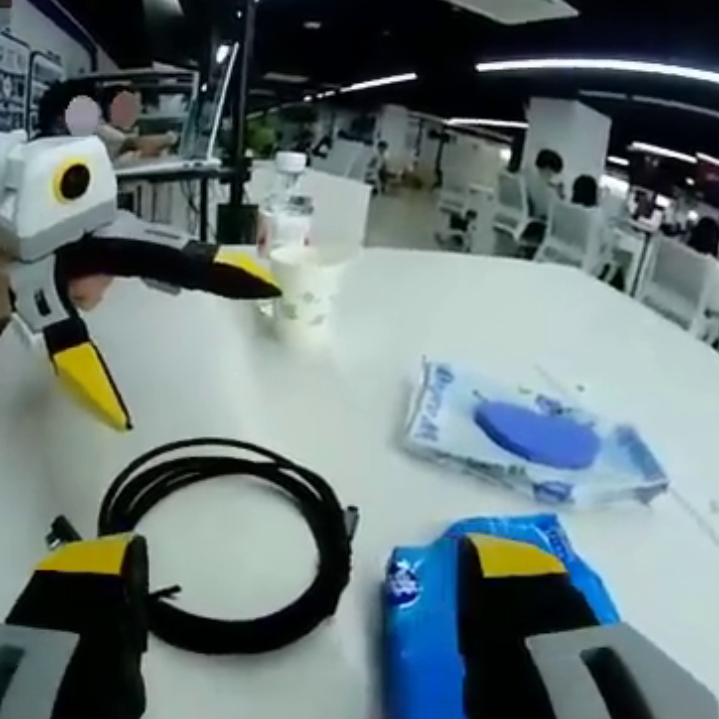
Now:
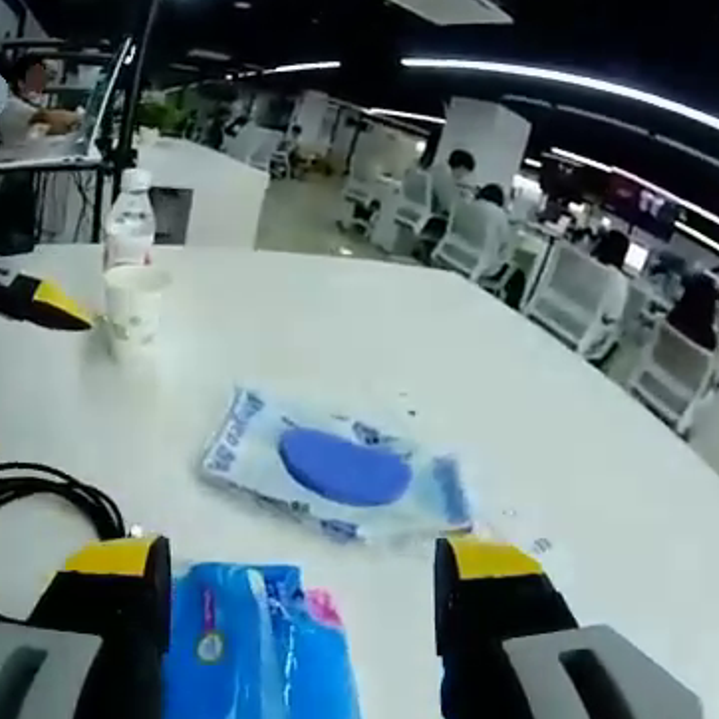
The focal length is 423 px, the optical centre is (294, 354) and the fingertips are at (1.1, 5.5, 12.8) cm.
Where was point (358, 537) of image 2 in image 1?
[570, 498]
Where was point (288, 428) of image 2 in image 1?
[479, 400]
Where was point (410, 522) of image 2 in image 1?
[611, 482]
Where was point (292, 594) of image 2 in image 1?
[564, 540]
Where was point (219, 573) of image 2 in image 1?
[491, 525]
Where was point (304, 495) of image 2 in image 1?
[515, 460]
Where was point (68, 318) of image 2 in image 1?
[254, 283]
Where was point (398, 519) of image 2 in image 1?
[600, 480]
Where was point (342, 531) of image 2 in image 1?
[555, 493]
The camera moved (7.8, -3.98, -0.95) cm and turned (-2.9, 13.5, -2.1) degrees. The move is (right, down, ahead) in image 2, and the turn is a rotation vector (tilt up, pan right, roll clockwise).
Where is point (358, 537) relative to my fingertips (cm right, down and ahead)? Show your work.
Same point in image 1: (570, 498)
Lens distortion: too large to triangulate
Depth by eye ≈ 28.0 cm
Right of the camera ≈ 4.5 cm
Down from the camera ≈ 13.1 cm
From the fingertips = (right, down, depth) − fingertips = (4.5, 13.1, 28.0) − (1.1, 5.5, 12.8) = (3.4, 7.6, 15.2) cm
Between the fingers? no
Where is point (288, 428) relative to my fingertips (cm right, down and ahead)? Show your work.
Same point in image 1: (479, 400)
Lens distortion: too large to triangulate
Depth by eye ≈ 36.8 cm
Right of the camera = (x − centre x) × depth ÷ focal length = (288 − 294) × 36.8 ÷ 423 = -0.5 cm
Down from the camera = (y − centre y) × depth ÷ focal length = (428 − 354) × 36.8 ÷ 423 = 6.4 cm
From the fingertips = (right, down, depth) − fingertips = (-0.5, 6.4, 36.8) − (1.1, 5.5, 12.8) = (-1.6, 0.9, 24.0) cm
Between the fingers? no
